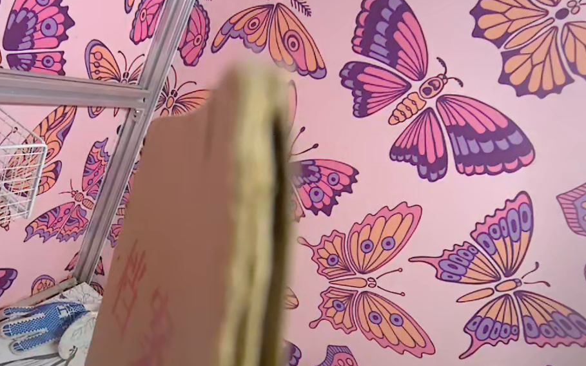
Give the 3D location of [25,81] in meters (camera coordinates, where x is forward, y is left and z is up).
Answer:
(0.507, 0.335, 0.123)

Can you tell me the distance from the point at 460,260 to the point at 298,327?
0.931 ft

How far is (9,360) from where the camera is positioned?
0.587 meters

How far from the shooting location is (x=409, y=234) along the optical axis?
75.1 cm

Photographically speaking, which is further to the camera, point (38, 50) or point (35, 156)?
point (35, 156)

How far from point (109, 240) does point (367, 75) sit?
58.7cm

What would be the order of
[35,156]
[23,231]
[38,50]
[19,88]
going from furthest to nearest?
[23,231] > [35,156] > [38,50] > [19,88]

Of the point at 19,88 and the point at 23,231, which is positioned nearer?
the point at 19,88

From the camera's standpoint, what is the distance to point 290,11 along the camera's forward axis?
2.496ft

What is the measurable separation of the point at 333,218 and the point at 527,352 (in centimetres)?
33.8

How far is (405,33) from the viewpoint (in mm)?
728

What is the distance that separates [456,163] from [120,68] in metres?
0.553

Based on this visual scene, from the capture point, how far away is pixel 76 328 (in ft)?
2.328

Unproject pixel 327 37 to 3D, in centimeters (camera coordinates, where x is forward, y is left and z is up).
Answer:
(75.2, -4.2, 20.7)

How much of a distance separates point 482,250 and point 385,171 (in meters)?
0.177

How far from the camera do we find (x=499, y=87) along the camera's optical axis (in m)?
0.706

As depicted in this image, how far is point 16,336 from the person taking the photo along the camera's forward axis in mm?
628

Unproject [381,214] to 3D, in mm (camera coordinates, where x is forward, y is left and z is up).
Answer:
(758, -134, -52)

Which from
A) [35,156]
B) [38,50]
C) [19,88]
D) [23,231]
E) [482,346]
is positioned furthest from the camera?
[482,346]

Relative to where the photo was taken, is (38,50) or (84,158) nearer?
(38,50)

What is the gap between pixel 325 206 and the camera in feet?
2.546

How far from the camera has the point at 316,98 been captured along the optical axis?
764mm

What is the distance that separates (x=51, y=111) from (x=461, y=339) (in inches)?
28.68
